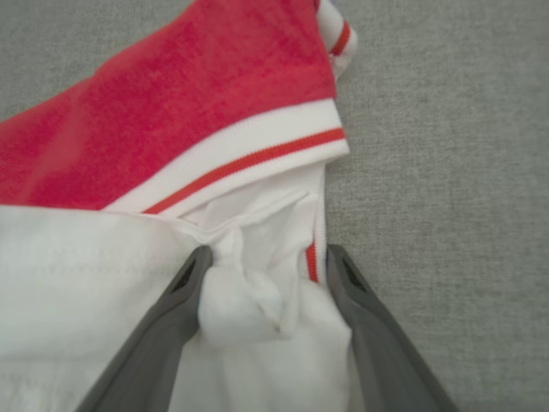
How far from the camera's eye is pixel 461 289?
0.286 feet

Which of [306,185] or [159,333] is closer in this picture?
[159,333]

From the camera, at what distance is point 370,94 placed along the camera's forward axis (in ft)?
0.359

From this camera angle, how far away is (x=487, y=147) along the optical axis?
0.099 m

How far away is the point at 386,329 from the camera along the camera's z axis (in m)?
0.067

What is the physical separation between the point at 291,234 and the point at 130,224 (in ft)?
0.184

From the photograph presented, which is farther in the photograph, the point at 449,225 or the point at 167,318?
the point at 449,225

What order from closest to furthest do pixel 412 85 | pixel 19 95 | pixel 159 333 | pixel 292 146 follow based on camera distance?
pixel 159 333, pixel 292 146, pixel 412 85, pixel 19 95

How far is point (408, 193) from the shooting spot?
0.318 feet

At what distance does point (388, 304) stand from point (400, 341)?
0.023 m

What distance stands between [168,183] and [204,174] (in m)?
0.015

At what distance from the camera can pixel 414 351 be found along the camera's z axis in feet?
0.207

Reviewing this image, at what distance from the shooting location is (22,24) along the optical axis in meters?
0.149

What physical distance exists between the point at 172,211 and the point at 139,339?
0.155 feet

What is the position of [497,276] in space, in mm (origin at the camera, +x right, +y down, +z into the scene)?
(70, 22, 87)

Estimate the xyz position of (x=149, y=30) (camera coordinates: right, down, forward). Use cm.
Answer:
(-5.8, -8.2, 13.3)

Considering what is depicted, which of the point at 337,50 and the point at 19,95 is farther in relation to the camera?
the point at 19,95

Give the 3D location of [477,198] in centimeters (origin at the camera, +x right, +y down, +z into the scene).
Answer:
(6.7, -0.2, 9.4)

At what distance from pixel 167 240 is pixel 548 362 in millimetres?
126

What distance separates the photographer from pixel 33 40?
14.3 cm

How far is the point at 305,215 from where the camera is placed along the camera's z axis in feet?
0.311

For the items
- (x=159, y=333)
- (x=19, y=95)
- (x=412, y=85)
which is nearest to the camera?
(x=159, y=333)

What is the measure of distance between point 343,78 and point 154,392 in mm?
118
